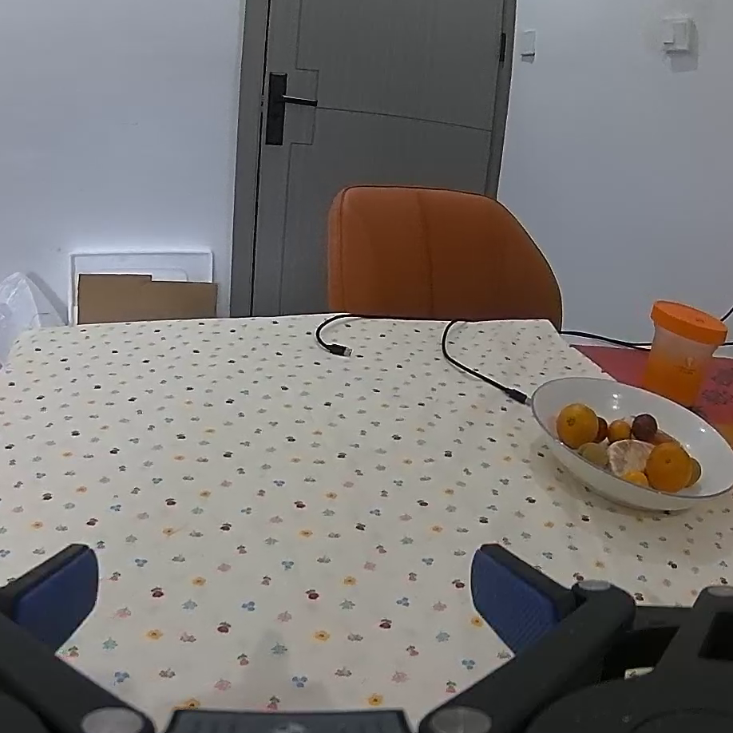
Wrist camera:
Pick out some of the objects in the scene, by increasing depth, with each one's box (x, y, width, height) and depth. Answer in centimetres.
1. orange fruit: [644, 442, 50, 51]; 40.3 cm
2. orange fruit: [556, 403, 43, 47]; 46.0 cm
3. orange plastic jar: [642, 301, 85, 105]; 55.8 cm
4. brown leather chair: [328, 186, 234, 144]; 85.3 cm
5. brown cardboard box: [77, 273, 140, 50]; 175.9 cm

